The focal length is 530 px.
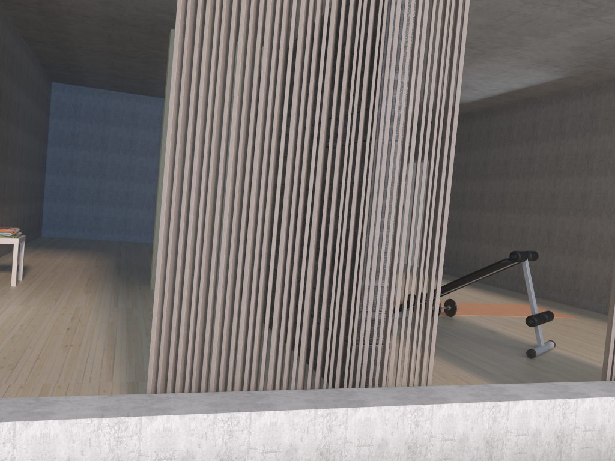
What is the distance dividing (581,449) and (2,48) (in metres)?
6.42

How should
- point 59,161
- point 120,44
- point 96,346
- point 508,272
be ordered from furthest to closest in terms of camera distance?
point 59,161, point 508,272, point 120,44, point 96,346

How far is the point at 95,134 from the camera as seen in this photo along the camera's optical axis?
9791 mm

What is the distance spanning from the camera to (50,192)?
31.5ft

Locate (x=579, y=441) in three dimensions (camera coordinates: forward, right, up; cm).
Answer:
(214, 109, -85)

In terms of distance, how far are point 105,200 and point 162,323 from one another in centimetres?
881

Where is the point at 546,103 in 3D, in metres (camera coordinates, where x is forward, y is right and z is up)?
(7.33, 3.29, 1.75)

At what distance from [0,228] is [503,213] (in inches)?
258

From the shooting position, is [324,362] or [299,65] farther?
[324,362]

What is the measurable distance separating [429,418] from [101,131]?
932 cm

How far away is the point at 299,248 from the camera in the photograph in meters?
1.95

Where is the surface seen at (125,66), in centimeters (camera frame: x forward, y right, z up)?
(782, -267, 241)

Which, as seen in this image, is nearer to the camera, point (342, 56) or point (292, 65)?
point (342, 56)

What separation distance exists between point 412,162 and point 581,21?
3.65 meters

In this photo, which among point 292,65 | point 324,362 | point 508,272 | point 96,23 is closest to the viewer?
point 324,362

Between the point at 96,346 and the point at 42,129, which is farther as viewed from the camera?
the point at 42,129

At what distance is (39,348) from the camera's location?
3.00m

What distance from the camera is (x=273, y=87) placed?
6.12 ft

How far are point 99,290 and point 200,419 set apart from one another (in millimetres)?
3612

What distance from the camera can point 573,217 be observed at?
22.1ft

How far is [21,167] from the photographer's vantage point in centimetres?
736

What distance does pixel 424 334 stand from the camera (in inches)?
84.4

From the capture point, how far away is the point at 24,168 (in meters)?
7.59
